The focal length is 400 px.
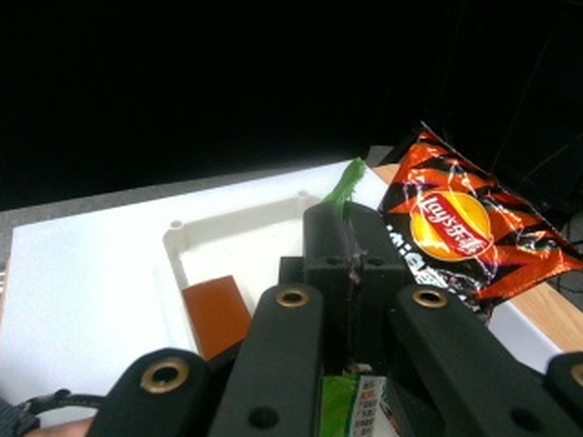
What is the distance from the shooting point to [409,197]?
315mm

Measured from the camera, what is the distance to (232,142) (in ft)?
4.264

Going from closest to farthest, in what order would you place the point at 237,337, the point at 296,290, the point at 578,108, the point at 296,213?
the point at 296,290 < the point at 237,337 < the point at 296,213 < the point at 578,108

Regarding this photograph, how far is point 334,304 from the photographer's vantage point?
8.3cm

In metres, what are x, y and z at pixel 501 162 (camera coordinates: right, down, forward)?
(0.813, -0.215, 1.509)

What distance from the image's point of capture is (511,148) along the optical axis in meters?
1.449

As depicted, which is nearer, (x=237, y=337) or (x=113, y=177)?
(x=237, y=337)

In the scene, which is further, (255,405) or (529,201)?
(529,201)

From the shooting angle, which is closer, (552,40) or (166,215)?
(166,215)

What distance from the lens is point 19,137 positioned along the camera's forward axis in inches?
42.78

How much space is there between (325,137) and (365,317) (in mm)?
1371

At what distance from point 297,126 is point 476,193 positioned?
43.22 inches

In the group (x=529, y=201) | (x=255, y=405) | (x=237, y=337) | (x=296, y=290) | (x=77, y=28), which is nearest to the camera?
(x=255, y=405)

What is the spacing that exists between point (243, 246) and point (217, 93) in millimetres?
827

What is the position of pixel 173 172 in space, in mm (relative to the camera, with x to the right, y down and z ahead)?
(-384, -152, 1301)

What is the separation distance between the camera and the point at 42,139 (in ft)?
3.634

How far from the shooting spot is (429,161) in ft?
1.054

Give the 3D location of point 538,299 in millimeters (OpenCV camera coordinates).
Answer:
(288, 95, 454)

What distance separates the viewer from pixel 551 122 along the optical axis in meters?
1.302

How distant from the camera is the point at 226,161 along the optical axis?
1.338m

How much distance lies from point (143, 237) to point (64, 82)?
0.776m

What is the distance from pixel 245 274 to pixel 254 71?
0.890 m

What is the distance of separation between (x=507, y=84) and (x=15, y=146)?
148.1 centimetres
